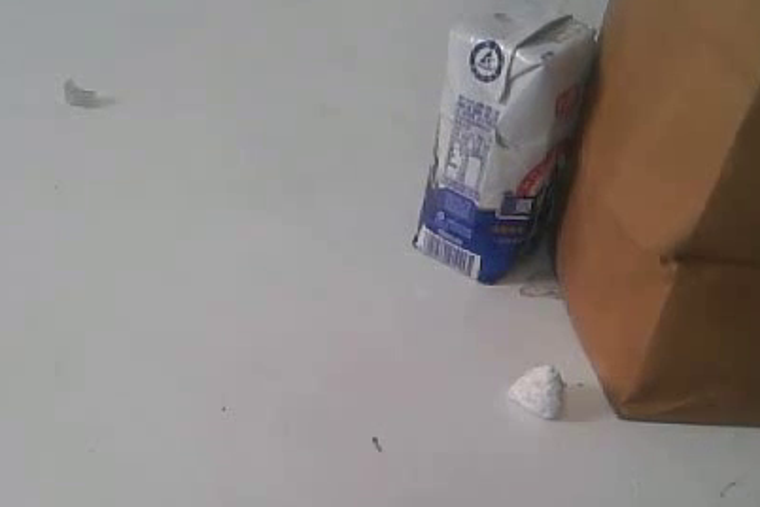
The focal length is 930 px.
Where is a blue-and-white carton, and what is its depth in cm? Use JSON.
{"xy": [507, 148], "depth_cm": 36.1}
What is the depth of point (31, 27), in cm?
55.2
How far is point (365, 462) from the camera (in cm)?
31.8
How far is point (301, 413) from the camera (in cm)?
33.3
